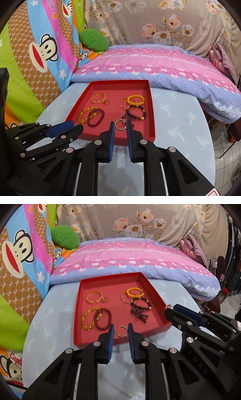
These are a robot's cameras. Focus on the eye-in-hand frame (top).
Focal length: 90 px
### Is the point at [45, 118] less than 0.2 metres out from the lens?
No.

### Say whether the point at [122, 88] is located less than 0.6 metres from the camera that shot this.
Yes.

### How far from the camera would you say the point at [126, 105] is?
Its depth is about 0.319 metres.

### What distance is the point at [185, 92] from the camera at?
It's 0.329 metres away.

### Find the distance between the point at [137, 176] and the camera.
Roughly 0.153 metres from the viewpoint.

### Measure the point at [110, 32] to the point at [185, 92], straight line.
Straight line: 1.050 metres.

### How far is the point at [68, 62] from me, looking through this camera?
It's 0.477 metres away.

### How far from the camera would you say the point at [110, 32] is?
About 0.892 metres.

